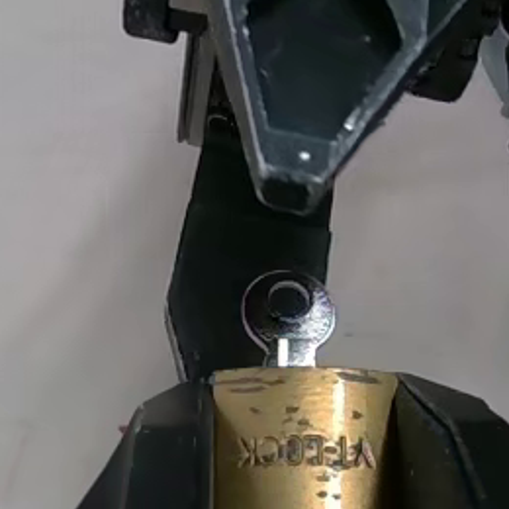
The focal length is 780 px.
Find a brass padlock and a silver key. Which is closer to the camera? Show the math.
Brass padlock: pixel (308, 459), depth ≈ 9.1 cm
Silver key: pixel (288, 312), depth ≈ 11.3 cm
Comparison: 9.1 < 11.3
Closer: brass padlock
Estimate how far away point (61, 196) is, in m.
0.281
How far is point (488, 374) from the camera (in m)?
0.247
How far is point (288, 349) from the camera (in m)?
0.104
